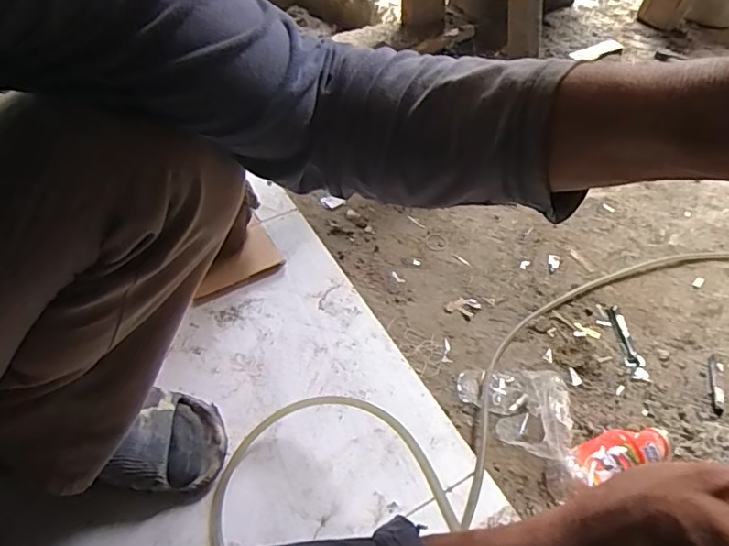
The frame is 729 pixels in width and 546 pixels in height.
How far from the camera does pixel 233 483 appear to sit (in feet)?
2.07

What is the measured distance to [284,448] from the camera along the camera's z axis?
0.66 meters

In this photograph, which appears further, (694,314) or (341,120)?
(694,314)

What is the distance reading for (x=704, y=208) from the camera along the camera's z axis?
3.633 ft

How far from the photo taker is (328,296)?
2.641ft

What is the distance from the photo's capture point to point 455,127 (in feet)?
0.92

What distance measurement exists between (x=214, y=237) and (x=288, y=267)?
0.46m

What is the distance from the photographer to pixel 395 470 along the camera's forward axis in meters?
0.64

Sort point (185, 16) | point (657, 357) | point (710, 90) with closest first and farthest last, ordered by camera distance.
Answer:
point (710, 90) → point (185, 16) → point (657, 357)

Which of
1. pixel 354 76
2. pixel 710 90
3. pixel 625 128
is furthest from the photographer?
pixel 354 76

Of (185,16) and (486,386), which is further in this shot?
(486,386)

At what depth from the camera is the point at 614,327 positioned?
2.950ft

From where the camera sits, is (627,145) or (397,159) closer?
(627,145)

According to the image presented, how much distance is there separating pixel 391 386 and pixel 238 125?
482 mm

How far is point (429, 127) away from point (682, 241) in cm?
92.9

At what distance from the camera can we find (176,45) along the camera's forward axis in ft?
0.87

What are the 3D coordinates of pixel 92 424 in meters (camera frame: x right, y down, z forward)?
(-0.260, 0.145, 0.526)

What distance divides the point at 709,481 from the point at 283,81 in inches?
10.91

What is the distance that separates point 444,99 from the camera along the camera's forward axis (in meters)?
0.29

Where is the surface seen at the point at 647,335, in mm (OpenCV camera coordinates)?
(460, 102, 894)

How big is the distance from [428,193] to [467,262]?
0.65 meters

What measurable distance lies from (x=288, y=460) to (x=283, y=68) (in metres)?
0.48

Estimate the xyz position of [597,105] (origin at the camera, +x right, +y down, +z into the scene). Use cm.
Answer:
(9.2, -6.6, 21.7)
